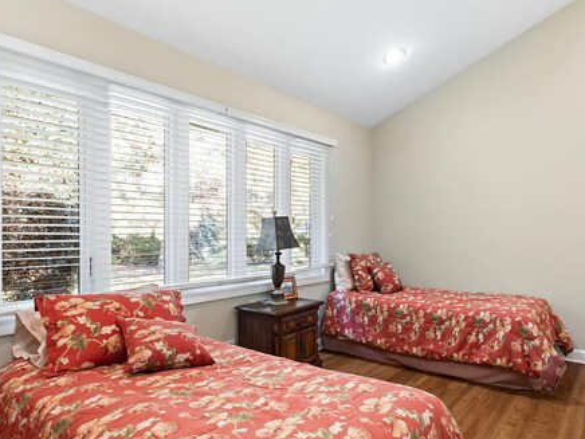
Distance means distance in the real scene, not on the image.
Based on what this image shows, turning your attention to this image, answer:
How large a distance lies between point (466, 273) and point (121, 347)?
3.39 m

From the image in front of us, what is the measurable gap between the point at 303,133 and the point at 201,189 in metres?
1.25

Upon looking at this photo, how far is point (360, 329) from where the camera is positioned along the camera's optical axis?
3736 millimetres

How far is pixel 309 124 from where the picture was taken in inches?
160

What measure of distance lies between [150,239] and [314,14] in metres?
1.95

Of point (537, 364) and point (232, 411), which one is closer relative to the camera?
point (232, 411)

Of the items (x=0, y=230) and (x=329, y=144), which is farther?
(x=329, y=144)

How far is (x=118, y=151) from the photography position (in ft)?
8.81

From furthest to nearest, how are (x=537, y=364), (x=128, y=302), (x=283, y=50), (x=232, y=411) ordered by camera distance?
(x=283, y=50)
(x=537, y=364)
(x=128, y=302)
(x=232, y=411)

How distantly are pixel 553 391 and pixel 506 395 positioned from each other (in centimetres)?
37

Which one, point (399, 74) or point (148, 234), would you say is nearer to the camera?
point (148, 234)

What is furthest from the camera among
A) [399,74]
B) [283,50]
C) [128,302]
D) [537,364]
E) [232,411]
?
[399,74]

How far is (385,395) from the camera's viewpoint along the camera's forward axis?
58.7 inches

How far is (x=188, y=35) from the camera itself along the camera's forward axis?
115 inches

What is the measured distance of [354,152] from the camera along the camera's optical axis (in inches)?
185

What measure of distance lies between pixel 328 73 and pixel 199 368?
2.76m

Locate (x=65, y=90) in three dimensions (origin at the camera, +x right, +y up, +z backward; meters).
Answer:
(-1.23, 0.70, -2.45)

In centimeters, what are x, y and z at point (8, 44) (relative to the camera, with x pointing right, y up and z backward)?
(-136, 84, -222)

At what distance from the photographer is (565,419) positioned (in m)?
2.36

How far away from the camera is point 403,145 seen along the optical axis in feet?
15.4

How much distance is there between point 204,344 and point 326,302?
1.97 meters

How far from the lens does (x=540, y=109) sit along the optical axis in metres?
3.73

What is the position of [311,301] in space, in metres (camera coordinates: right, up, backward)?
(0.18, -0.70, -3.47)
